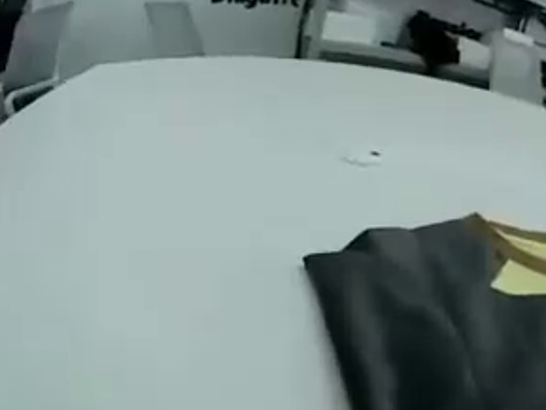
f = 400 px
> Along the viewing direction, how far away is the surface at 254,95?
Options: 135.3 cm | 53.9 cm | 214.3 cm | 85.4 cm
53.9 cm
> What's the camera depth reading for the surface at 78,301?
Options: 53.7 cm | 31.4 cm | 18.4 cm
18.4 cm
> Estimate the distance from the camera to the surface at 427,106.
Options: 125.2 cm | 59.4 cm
59.4 cm
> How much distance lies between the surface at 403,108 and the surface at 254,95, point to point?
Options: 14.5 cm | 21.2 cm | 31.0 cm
21.2 cm
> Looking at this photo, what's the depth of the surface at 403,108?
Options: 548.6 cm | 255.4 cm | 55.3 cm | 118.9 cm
55.3 cm
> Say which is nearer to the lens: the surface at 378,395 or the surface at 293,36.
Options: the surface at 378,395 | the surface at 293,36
the surface at 378,395
